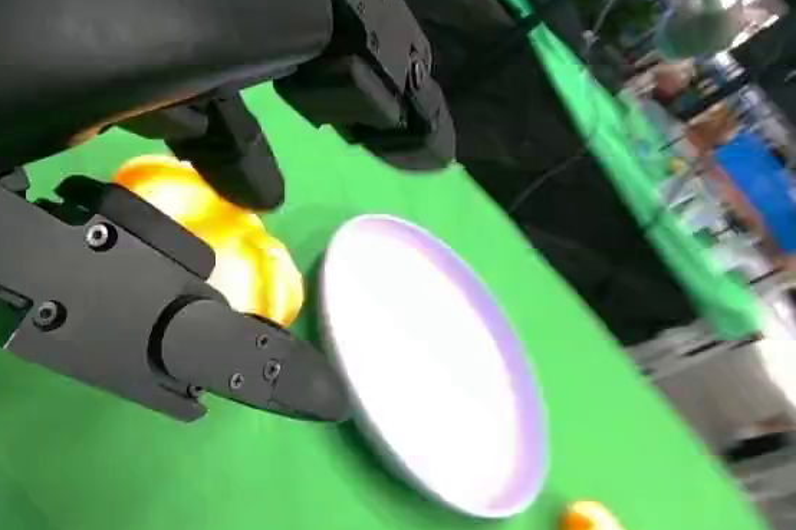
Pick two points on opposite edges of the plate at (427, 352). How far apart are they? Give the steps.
Actual size ~ 19.5 cm
Opposite edges: (372, 216), (493, 517)
Size in pixels = sqrt((493 - 372)**2 + (517 - 216)**2) = 324 px
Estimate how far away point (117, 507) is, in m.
0.199
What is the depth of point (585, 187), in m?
1.013
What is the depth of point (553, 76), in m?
0.974
